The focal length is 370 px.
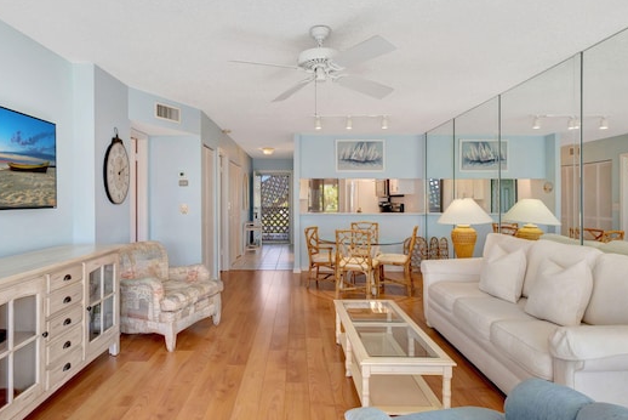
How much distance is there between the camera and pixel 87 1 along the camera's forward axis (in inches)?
83.8

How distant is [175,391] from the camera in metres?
2.44

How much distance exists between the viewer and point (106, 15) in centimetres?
230

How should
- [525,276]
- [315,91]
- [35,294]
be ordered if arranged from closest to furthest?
[35,294] < [525,276] < [315,91]

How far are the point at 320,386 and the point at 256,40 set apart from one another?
249 cm

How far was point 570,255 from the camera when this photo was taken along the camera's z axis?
2.68 metres

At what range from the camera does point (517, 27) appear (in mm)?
2637

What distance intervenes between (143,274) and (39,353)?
144cm

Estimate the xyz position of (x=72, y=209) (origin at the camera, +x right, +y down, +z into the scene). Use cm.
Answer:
(-210, -1, 312)

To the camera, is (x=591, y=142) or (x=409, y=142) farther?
(x=409, y=142)

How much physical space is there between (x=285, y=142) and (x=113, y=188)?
14.1 ft

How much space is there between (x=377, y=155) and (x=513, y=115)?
283 centimetres

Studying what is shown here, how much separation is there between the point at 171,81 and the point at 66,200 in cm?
150

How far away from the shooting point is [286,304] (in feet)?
14.8

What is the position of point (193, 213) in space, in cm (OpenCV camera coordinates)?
(-158, 4, 479)

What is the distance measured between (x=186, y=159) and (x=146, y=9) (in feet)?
8.76

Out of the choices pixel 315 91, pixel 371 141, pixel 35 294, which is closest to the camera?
pixel 35 294

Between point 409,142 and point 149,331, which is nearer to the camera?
point 149,331

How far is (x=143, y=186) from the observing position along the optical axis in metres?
4.74

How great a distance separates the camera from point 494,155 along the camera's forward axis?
185 inches

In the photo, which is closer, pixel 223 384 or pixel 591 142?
pixel 223 384

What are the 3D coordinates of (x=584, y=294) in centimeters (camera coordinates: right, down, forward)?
(165, 51, 239)

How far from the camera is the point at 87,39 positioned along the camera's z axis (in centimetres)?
264
